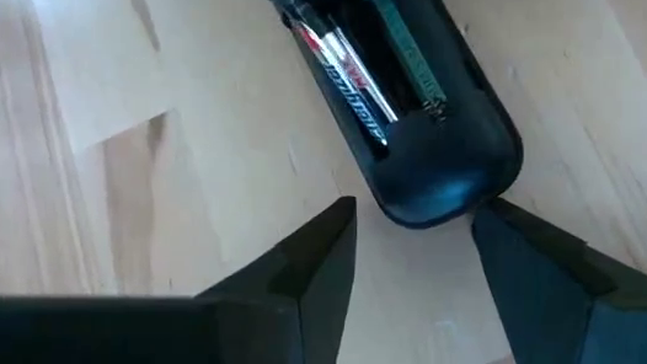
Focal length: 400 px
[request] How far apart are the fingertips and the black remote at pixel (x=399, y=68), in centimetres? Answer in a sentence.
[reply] The separation between the fingertips and the black remote at pixel (x=399, y=68) measures 4 centimetres.
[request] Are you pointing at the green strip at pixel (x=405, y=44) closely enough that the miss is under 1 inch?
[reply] no
